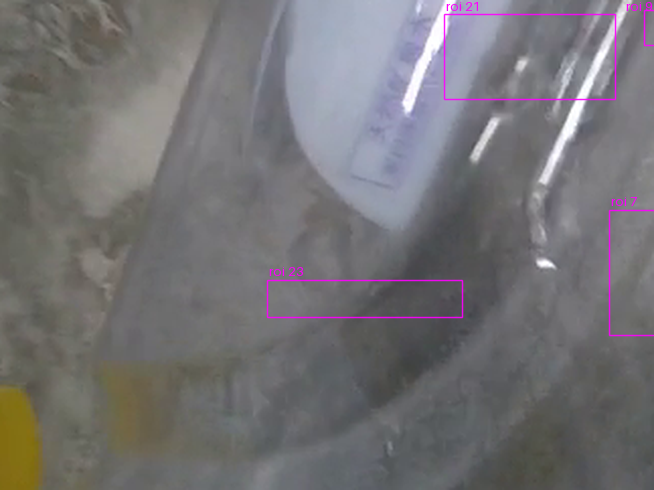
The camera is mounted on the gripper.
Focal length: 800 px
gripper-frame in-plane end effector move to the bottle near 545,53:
1.6cm to the right, then 4.1cm up
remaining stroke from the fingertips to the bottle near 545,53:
1.7cm
